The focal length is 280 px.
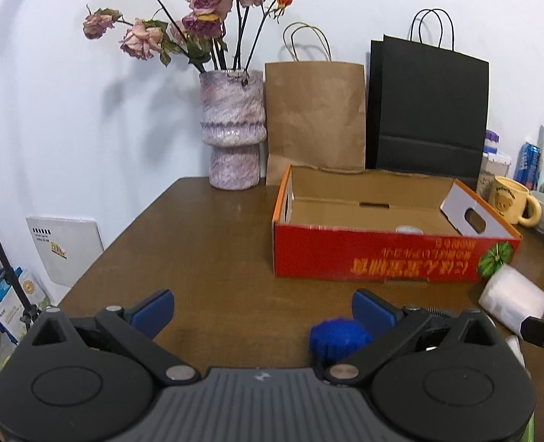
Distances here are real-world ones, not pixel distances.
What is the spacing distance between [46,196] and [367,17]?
112.7cm

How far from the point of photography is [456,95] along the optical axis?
0.430 m

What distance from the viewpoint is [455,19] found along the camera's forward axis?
432 millimetres

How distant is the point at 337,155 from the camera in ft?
1.807

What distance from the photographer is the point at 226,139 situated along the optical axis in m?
0.505

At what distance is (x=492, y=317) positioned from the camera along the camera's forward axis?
23.6cm

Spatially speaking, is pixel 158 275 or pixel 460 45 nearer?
pixel 158 275

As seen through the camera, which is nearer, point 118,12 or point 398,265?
point 398,265

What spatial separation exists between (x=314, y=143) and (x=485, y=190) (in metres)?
0.424

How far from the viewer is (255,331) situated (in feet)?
0.823

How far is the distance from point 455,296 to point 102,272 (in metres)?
0.451

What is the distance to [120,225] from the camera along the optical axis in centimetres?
78.1

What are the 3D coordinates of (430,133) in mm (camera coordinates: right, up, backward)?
(318, 174, -473)

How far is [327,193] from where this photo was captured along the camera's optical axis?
1.657ft

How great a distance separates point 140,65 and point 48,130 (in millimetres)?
412

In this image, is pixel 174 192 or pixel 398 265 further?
pixel 174 192

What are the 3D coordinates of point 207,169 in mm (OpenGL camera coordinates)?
(-159, 127, -674)

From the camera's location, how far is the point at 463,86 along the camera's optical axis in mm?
418

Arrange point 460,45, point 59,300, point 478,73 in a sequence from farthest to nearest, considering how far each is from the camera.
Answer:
point 59,300, point 460,45, point 478,73

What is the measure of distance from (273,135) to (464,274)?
448mm

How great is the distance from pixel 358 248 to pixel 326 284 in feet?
0.189

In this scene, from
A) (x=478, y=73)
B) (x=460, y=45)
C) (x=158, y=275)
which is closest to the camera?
(x=158, y=275)

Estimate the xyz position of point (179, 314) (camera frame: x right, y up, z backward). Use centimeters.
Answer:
(-9.5, -9.6, -26.7)
